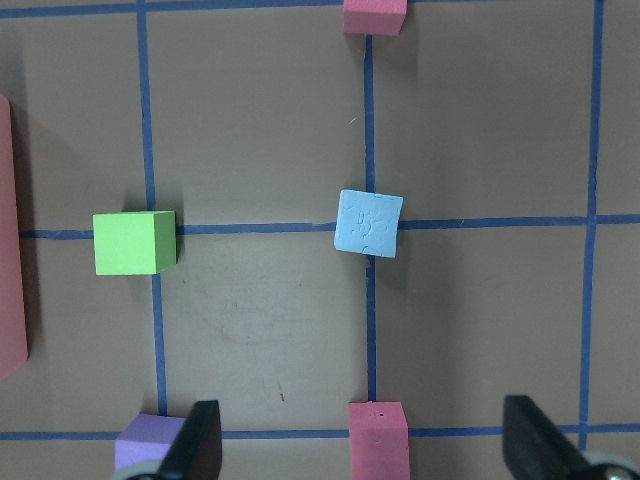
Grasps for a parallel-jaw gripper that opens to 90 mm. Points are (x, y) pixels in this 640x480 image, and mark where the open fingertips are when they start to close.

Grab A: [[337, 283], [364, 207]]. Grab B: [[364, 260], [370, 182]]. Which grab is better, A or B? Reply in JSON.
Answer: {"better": "B", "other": "finger_hits_object"}

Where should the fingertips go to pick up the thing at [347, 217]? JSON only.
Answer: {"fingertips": [[327, 216], [404, 227]]}

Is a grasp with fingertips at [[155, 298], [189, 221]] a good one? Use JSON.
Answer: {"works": false, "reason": "slips"}

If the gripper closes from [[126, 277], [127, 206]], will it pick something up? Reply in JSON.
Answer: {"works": true}

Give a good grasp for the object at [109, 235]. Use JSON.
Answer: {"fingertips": [[116, 277], [156, 203]]}

